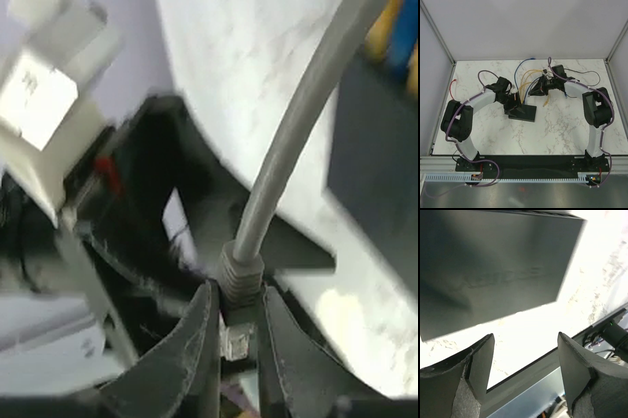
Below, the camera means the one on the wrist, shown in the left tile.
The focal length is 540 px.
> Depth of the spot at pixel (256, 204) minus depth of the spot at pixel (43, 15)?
roughly -7.1 centimetres
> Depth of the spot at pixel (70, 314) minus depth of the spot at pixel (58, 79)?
roughly 73.7 centimetres
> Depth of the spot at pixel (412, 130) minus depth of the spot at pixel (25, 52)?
roughly 3.1 centimetres
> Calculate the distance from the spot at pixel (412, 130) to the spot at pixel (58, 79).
roughly 13.8 centimetres
